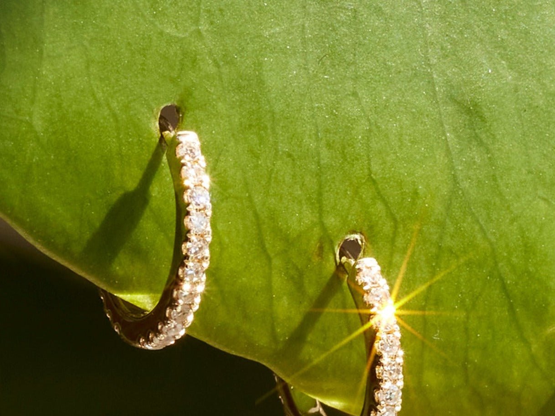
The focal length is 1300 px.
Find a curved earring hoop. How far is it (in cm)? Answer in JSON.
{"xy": [377, 375], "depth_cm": 7.1}
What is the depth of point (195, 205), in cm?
6.7
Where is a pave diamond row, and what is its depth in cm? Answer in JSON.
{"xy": [189, 245], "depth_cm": 6.7}
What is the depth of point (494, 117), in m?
0.072
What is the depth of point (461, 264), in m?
0.074
